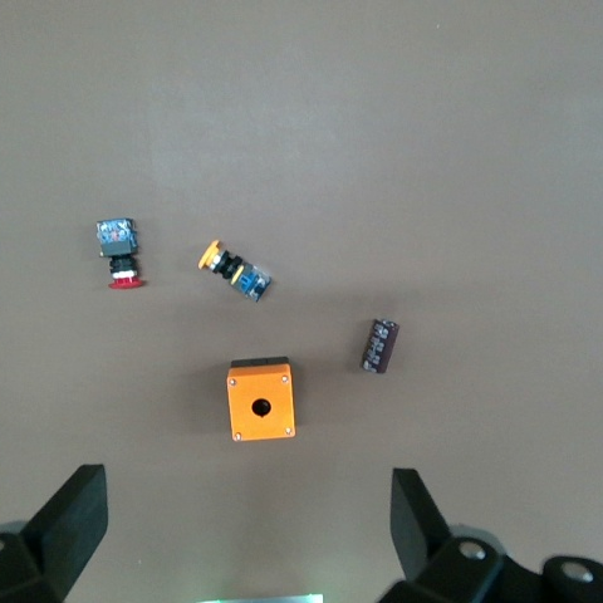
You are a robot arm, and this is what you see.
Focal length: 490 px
The straight-line distance between the gripper tips and the orange box at 259,382 is 38.5 cm.
